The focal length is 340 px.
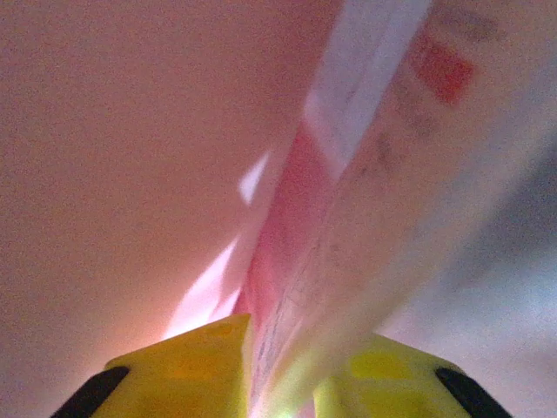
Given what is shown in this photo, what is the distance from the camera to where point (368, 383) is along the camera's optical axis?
61mm

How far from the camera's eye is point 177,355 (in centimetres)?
7.1

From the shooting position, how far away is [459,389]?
0.058 m

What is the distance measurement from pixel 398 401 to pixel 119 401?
4.7 centimetres

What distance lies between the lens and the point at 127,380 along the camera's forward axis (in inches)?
2.37

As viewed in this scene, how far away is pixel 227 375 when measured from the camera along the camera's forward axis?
63 millimetres

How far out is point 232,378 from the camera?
0.209ft

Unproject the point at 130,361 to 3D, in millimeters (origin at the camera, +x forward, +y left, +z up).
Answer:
(66, 28, -30)

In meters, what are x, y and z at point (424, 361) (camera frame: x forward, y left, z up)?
(0.067, -0.029, -0.030)

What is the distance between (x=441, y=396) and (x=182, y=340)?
0.170 ft

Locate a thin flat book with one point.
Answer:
(348, 235)

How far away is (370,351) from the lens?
7.2 centimetres

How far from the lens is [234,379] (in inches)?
2.54

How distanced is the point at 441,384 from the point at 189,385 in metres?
0.044
